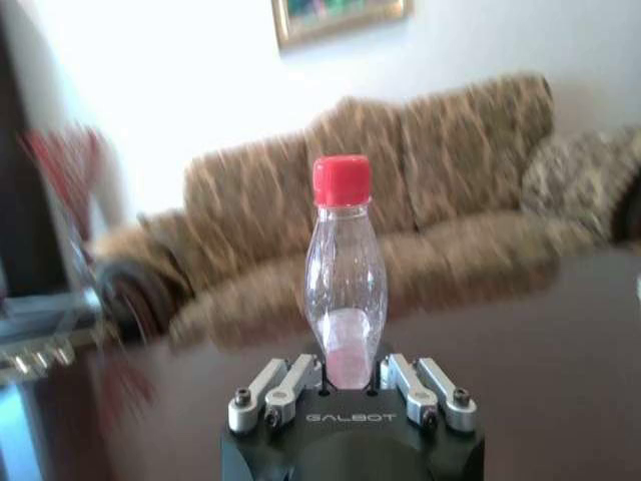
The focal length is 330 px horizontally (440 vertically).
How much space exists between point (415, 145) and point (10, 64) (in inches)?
104.69

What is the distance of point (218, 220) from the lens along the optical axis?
1825 mm

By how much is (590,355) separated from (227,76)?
2109 millimetres

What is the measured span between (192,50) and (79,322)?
136.4cm

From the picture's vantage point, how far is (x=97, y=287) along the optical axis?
1326 mm

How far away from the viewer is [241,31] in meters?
2.021

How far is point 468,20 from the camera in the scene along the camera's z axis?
74.58 inches

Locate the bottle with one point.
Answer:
(347,276)

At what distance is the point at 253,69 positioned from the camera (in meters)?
2.044

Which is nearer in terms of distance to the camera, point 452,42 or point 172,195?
point 452,42

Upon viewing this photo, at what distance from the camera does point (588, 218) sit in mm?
1144

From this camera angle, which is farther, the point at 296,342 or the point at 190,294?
the point at 190,294

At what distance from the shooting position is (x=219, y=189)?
1839 millimetres

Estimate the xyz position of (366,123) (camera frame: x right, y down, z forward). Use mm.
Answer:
(226, -504, 1773)

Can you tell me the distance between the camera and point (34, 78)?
2.192m

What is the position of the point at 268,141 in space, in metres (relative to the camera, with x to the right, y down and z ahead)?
(-0.319, -0.452, 1.863)

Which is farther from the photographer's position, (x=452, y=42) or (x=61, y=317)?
(x=452, y=42)

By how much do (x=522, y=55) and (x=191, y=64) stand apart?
2.014m
